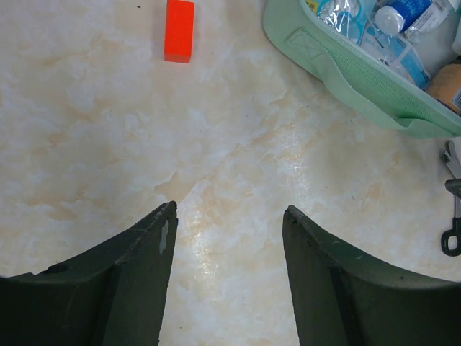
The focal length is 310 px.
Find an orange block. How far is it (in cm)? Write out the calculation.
Position in the image: (179, 30)
Endpoints: (165, 30), (193, 32)
Apparent size = √((193 − 165)² + (32 − 30)²) = 28 px
Physical size ≈ 2.6 cm
Distance from the camera = focal length × physical size ÷ apparent size = 310 × 2.6 ÷ 28 = 28.8 cm
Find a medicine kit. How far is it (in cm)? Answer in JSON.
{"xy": [363, 80], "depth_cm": 28.6}
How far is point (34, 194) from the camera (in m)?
0.298
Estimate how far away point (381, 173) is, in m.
0.365
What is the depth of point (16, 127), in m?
0.291
